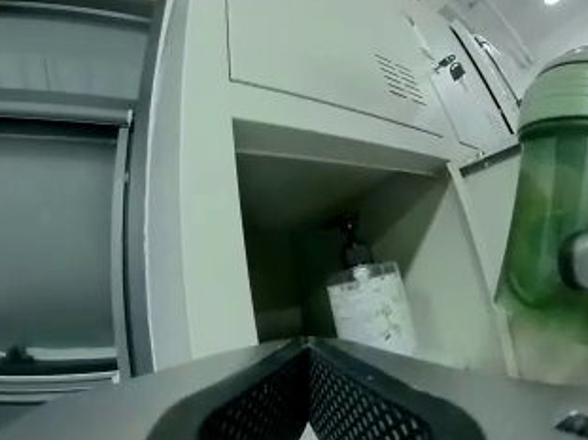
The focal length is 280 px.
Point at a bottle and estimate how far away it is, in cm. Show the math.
Pixel: (371, 304)
Endpoints: (327, 297), (400, 278)
Span in the image = sqrt((400 - 327)^2 + (297 - 278)^2) = 75 px
True span ≈ 6.7 cm
Depth = focal length * true span / span in the image = 280 * 6.7 / 75 = 25.0 cm
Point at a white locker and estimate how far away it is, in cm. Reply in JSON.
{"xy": [191, 182], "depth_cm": 13.4}
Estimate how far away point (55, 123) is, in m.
0.70
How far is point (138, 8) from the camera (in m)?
1.04
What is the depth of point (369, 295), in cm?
23.1
